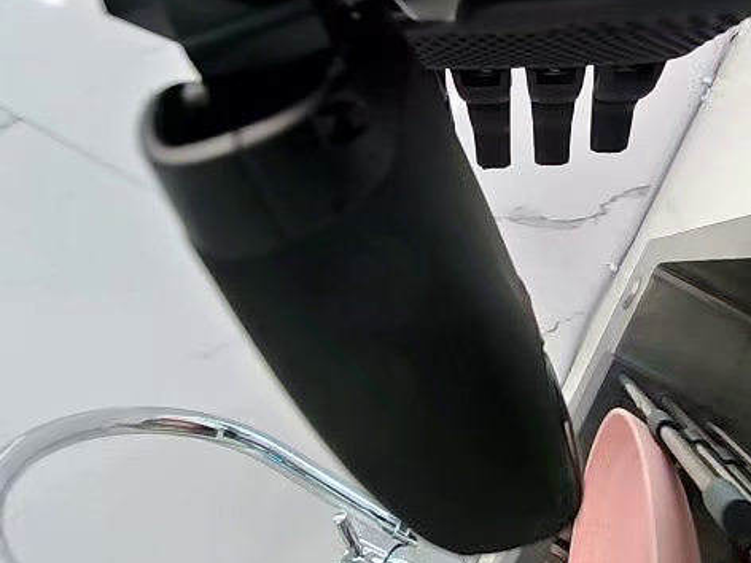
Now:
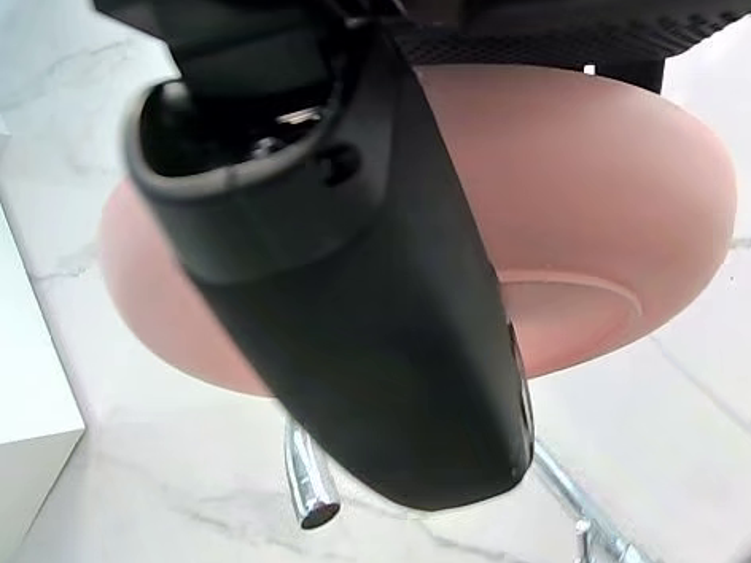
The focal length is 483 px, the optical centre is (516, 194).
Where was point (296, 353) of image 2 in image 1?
on the gripper
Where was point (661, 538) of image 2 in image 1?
hidden
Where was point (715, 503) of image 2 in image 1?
hidden
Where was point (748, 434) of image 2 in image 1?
hidden
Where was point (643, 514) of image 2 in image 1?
hidden
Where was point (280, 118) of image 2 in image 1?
moved
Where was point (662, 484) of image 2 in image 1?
hidden
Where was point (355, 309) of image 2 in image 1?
on the gripper
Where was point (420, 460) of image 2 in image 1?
on the gripper
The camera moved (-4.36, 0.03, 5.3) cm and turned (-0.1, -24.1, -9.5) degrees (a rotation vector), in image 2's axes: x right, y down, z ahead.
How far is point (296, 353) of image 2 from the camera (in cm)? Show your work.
In image 1: it moves with the camera, so can't triangulate
Estimated depth ≈ 5.8 cm
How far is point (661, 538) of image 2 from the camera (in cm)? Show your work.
In image 1: hidden, so can't triangulate
Estimated depth ≈ 41.2 cm
